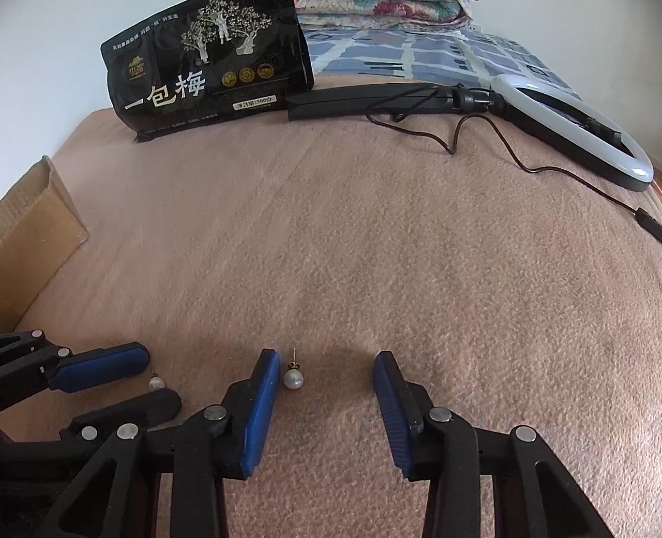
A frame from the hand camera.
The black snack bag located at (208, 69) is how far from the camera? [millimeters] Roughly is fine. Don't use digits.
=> Two hundred thirty-nine millimetres
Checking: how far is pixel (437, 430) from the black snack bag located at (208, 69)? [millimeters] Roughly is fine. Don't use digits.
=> Three hundred forty-two millimetres
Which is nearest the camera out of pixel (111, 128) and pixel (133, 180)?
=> Pixel (133, 180)
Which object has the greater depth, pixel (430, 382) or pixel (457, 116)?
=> Pixel (457, 116)
